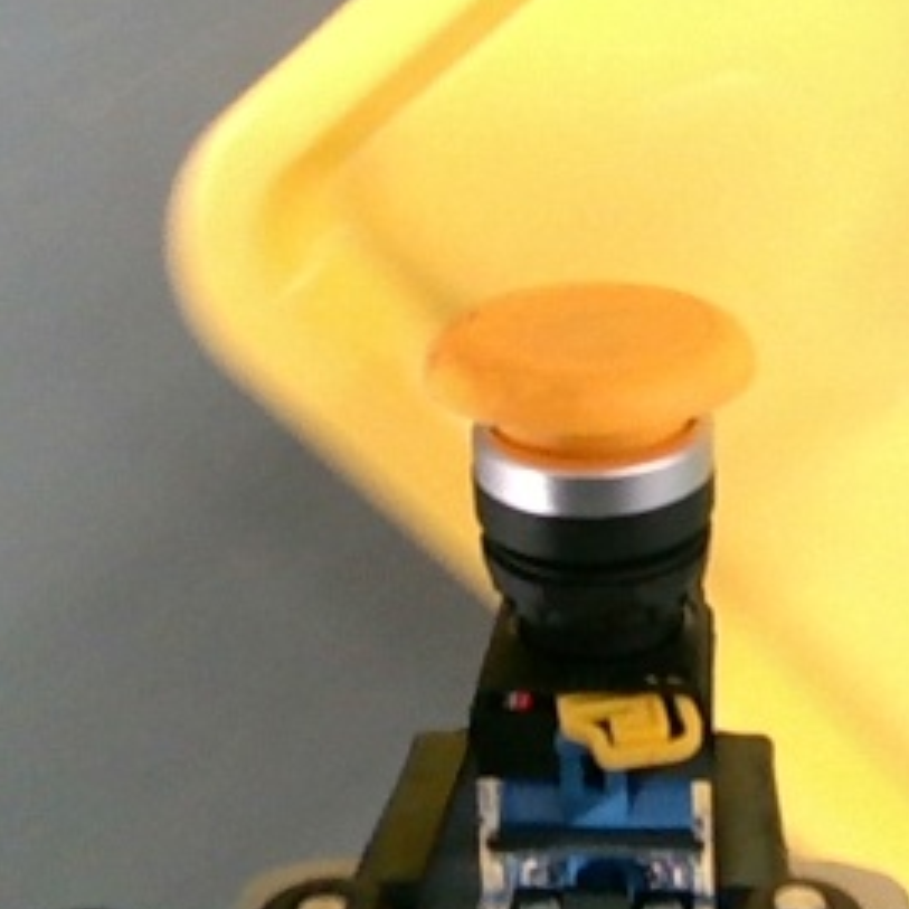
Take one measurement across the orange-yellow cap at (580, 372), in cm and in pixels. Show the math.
Actual span ≈ 3.9 cm
Edge pixels: (427, 372), (749, 372)
Apparent span = 749 − 427 = 322 px
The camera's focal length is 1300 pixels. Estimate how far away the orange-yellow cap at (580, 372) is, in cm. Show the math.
Depth = focal length × actual span / apparent span = 1300 × 3.9 / 322 = 15.7 cm
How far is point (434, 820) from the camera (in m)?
0.14
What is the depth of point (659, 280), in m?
0.29
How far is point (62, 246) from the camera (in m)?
0.28
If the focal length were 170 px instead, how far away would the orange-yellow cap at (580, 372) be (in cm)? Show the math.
Depth = focal length × actual span / apparent span = 170 × 3.9 / 322 = 2.1 cm
